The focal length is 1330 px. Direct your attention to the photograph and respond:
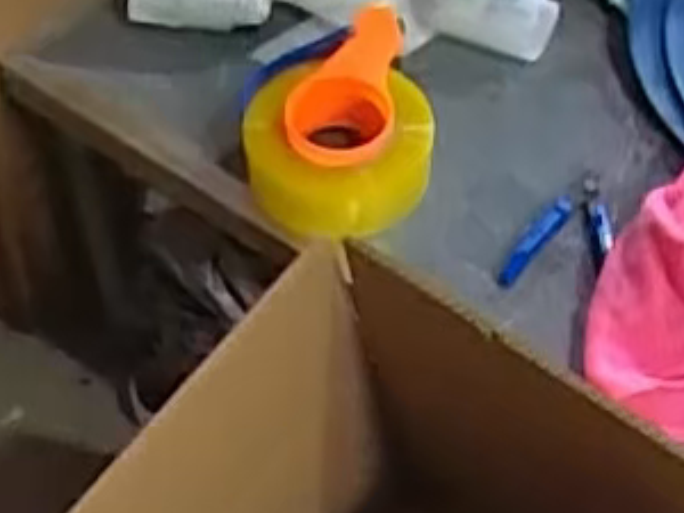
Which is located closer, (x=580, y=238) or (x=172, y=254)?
(x=580, y=238)

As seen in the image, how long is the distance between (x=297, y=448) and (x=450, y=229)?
0.713 feet

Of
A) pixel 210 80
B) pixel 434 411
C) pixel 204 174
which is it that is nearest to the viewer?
pixel 434 411

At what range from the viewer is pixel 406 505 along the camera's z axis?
102.7cm

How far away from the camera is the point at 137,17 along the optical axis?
1.048 meters

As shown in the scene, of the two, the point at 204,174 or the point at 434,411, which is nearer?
the point at 434,411

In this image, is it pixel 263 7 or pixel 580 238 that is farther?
pixel 263 7

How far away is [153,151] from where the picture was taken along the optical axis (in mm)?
1007

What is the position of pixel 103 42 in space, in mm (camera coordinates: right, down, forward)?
(-193, -173, 1087)

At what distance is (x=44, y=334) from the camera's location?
1364 millimetres

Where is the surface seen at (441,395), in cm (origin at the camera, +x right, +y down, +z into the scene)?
(6.2, 8.8, 83.8)

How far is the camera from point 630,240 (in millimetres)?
934

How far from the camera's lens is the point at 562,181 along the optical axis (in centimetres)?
99.8

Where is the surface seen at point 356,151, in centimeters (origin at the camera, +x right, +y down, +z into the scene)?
(1.0, -7.4, 95.2)

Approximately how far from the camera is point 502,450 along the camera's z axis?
89.6cm

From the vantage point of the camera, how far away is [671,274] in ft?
3.010

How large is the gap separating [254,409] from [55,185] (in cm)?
38.0

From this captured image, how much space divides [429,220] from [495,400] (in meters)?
0.226

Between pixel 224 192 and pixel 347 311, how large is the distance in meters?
0.239

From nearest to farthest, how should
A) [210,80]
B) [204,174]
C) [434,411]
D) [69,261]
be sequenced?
[434,411] → [204,174] → [210,80] → [69,261]

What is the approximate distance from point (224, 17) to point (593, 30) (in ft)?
0.932

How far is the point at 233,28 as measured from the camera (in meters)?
1.048

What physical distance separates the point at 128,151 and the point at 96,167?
0.054 metres
